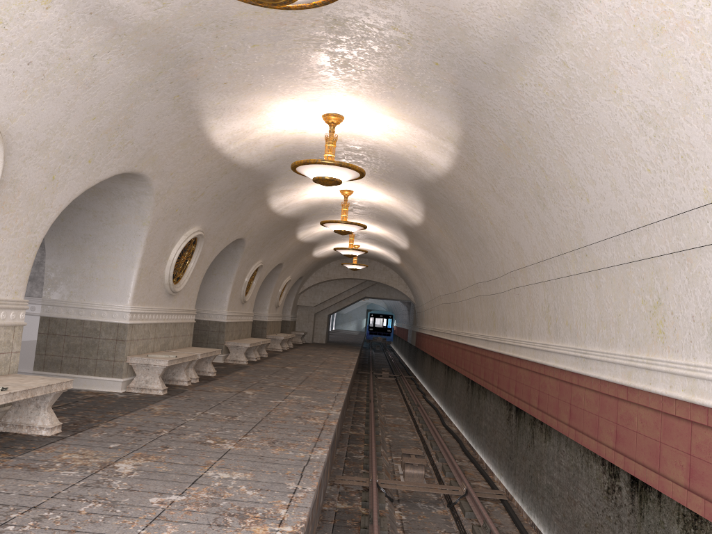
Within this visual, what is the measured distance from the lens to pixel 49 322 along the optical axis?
8.85m

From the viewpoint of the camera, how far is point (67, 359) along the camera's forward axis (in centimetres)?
880

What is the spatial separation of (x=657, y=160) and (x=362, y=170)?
4.46 metres

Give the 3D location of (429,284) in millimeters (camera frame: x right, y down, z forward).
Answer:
(2317, 560, 19480)

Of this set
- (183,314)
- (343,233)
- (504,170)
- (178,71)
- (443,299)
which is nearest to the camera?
(178,71)

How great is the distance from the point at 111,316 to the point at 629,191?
7089 millimetres

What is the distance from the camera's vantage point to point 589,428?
5823 millimetres

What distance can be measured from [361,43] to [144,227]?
4.32m

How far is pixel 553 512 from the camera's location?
6.96 metres

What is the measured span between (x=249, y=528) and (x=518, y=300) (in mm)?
5891

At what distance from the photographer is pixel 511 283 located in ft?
29.5

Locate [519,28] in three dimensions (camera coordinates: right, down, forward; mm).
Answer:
(1195, -1738, 4499)

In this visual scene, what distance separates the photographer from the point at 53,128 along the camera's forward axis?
551cm

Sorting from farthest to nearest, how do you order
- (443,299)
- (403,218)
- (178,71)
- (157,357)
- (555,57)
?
(443,299)
(403,218)
(157,357)
(178,71)
(555,57)

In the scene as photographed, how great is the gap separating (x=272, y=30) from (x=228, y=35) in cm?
42

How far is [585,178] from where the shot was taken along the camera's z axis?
17.2ft

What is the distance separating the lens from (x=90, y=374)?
877cm

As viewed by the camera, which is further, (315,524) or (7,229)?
(7,229)

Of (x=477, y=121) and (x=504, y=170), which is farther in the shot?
(x=504, y=170)

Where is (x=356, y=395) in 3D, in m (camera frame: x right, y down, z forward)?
(0.01, 3.93, 18.80)

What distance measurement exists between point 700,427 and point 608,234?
6.04ft

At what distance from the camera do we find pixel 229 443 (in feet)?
19.9

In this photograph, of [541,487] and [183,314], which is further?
[183,314]
